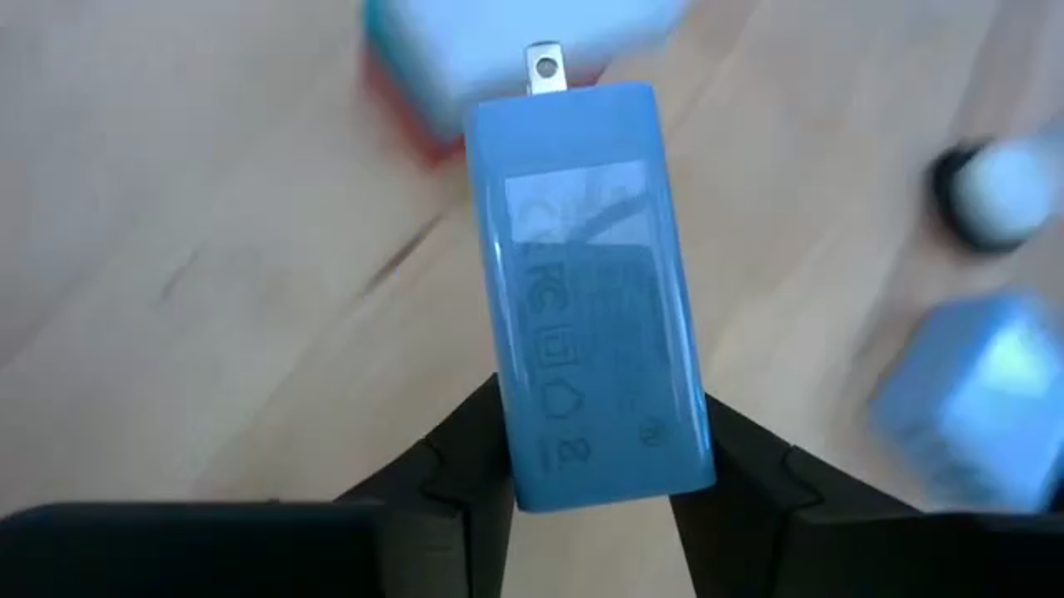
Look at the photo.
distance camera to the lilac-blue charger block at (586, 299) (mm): 75
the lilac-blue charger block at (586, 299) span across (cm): 2.8
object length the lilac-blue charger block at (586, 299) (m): 0.058
